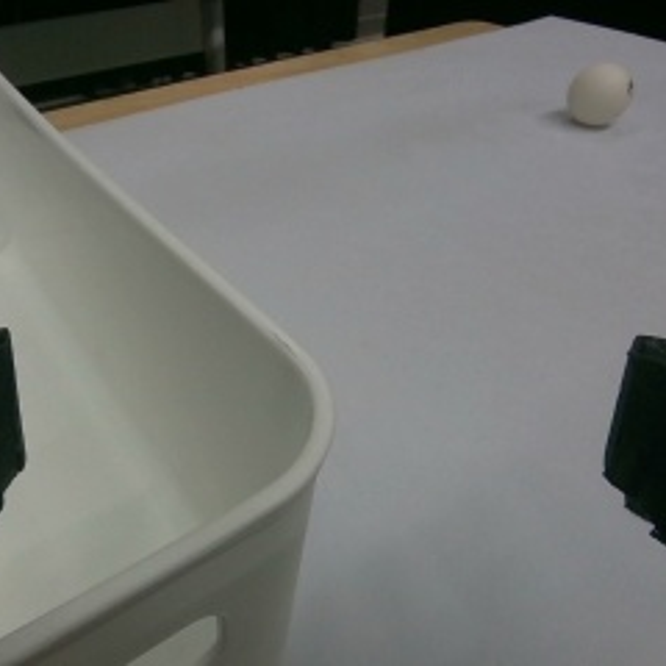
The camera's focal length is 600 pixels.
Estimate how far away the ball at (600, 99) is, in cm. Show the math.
Physical size: about 4.3 cm
Edges: (600, 62), (600, 129)
Size in the image = 129 - 62 = 67 px
Distance = focal length * physical size / size in the image = 600 * 4.3 / 67 = 38.5 cm
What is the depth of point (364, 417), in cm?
21.9
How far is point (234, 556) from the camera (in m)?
0.080
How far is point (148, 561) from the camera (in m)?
0.073
